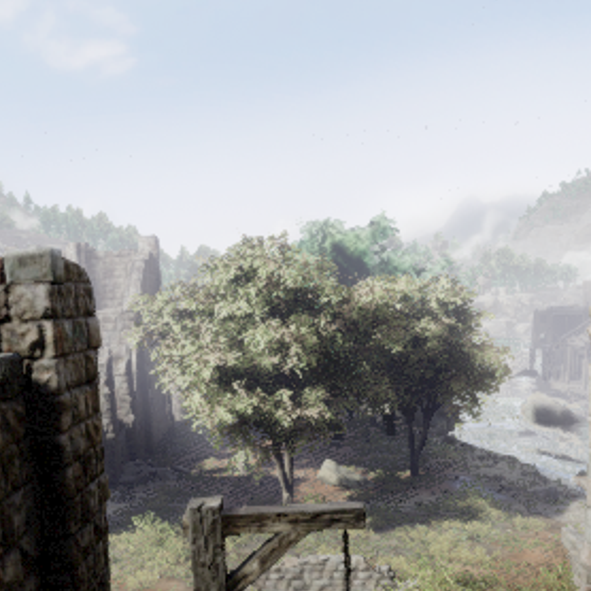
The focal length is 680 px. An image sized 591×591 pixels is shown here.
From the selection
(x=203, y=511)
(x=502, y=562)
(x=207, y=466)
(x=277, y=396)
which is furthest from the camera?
(x=207, y=466)

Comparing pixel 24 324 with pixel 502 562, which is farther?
pixel 502 562

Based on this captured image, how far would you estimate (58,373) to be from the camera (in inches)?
252

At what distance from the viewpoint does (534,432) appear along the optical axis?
53.0 meters

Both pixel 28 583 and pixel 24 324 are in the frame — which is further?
pixel 24 324

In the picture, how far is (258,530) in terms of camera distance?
18.4ft

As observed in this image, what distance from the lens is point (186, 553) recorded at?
17656 millimetres

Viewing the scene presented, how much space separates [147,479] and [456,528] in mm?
14297

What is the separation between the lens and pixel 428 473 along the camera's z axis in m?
28.1

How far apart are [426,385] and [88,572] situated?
2235 cm

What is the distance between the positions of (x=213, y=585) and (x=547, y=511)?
20.0m

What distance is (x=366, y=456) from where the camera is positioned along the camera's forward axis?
33.4 meters

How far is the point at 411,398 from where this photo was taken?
2650 centimetres

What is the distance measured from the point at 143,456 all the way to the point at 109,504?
42.4ft

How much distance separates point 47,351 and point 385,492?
20.4 metres

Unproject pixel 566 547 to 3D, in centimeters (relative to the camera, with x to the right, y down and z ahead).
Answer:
(722, 683, 1784)

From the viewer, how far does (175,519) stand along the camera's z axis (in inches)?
809

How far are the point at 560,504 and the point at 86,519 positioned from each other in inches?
806

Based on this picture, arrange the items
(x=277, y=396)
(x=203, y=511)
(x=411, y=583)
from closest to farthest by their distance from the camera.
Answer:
(x=203, y=511) → (x=411, y=583) → (x=277, y=396)

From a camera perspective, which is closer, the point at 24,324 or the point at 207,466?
the point at 24,324

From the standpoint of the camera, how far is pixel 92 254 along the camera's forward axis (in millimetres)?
47824

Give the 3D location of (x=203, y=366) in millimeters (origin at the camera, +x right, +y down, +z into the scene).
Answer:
(-2595, 2071, 18565)

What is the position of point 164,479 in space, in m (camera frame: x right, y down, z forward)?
(-5.90, 8.33, 29.15)
